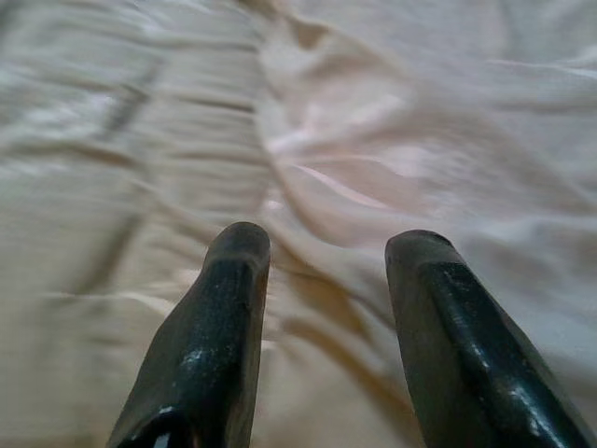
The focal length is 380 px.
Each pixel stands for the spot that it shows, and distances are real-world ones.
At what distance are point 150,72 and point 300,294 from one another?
0.901 ft

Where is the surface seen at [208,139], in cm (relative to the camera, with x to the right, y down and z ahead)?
(-8.0, -7.1, 32.1)

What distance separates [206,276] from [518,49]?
0.30 metres

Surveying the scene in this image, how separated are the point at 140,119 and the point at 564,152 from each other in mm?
318

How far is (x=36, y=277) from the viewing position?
0.25 meters

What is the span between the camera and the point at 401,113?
23.0 centimetres

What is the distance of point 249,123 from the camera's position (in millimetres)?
334

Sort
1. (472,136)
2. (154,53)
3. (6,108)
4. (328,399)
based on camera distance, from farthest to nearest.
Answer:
(154,53)
(6,108)
(472,136)
(328,399)

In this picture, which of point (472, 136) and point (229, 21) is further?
point (229, 21)

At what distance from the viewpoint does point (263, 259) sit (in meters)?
0.09

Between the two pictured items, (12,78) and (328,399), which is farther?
(12,78)

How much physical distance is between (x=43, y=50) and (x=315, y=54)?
25.4 cm

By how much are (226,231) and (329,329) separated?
0.299 feet

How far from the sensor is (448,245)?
88mm

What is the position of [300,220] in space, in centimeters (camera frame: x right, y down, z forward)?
(0.0, -0.1, 19.3)

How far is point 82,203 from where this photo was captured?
10.90 inches

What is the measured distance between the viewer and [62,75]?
1.056 feet

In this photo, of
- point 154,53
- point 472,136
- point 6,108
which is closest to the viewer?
point 472,136

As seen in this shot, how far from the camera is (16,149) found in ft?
0.93

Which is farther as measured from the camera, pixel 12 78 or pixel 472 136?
pixel 12 78

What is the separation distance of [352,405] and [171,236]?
0.592 ft

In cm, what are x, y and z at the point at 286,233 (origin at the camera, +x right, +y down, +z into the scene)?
(-0.7, 0.6, 18.9)

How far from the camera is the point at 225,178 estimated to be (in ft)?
1.00
